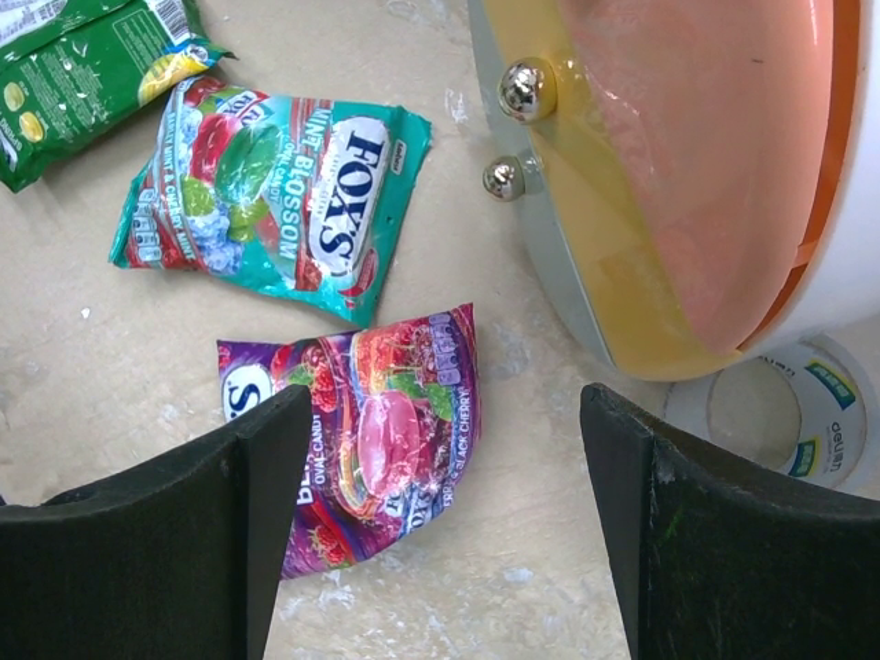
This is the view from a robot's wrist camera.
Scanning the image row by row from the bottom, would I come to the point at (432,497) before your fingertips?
Yes.
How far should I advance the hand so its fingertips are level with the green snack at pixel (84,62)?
The green snack at pixel (84,62) is 0.241 meters ahead.
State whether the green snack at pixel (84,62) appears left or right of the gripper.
Left!
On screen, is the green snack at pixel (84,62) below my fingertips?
No.
